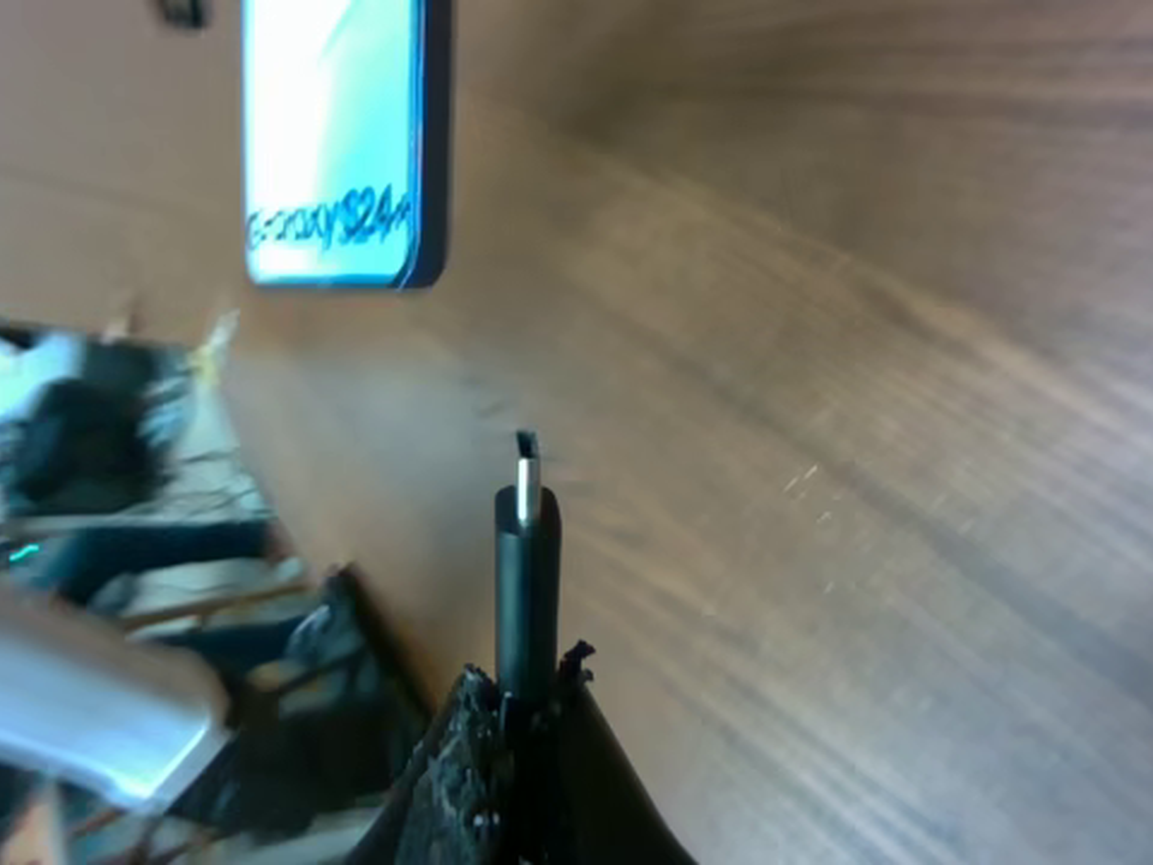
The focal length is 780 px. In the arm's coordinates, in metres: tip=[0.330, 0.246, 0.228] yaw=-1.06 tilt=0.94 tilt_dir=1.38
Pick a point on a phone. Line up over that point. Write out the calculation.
Phone: pixel (347, 58)
Spot straight below the gripper: (1065, 595)
Offset right in the image ≈ -0.050 m
Offset up in the image ≈ 0.108 m
Image right, in the arm's axes = (cos(yaw), sin(yaw)) = (cos(-1.06), sin(-1.06)) = (0.489, -0.872)
Image up, in the arm's axes = (-sin(yaw), cos(yaw)) = (0.872, 0.489)
Move = offset right × image right + offset up × image up = -0.050 × (0.489, -0.872) + 0.108 × (0.872, 0.489) = (0.070, 0.096) m
New position = tip + move = (0.330, 0.246) + (0.070, 0.096) = (0.400, 0.342) m
Length of the move = √(0.070² + 0.096²) = 0.119 m
Lined up already (within 0.02 m)? 0.119 ≥ 0.02, so no
